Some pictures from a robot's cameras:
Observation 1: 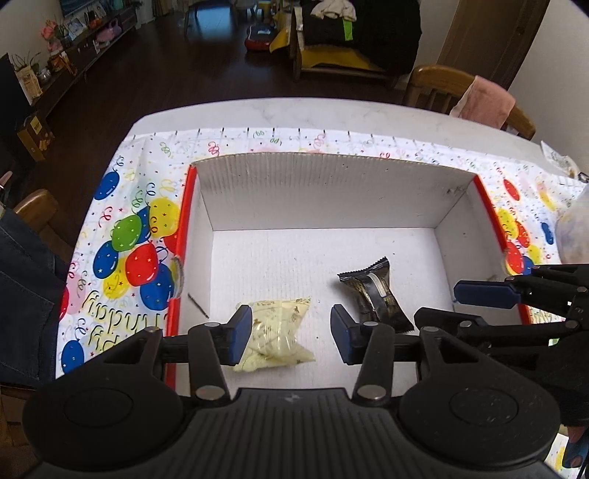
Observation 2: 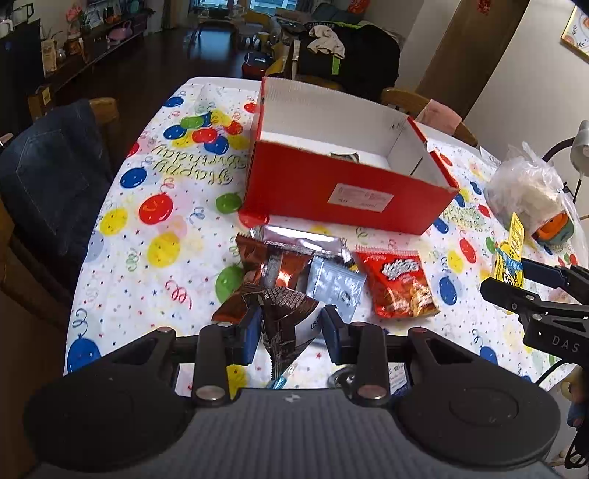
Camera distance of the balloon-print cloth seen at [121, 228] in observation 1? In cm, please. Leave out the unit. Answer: 29.4
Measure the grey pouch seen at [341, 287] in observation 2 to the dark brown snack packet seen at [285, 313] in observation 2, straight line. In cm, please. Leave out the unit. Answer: 15.4
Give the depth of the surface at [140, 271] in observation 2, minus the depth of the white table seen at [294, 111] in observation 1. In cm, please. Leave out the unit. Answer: -14.9
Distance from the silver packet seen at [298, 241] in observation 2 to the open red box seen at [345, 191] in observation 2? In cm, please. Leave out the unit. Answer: 8.2
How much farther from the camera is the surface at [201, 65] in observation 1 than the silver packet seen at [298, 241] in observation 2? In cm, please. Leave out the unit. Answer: 152.1
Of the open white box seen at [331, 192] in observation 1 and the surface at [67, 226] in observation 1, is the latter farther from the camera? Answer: yes
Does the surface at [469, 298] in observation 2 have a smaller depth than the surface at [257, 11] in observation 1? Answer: yes
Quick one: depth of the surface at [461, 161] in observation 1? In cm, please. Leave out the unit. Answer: 39.5
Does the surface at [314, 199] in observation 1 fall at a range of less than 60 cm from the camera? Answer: yes
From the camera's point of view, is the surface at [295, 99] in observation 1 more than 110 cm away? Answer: no
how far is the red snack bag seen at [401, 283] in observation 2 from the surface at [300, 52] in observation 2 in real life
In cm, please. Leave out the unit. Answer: 193.9
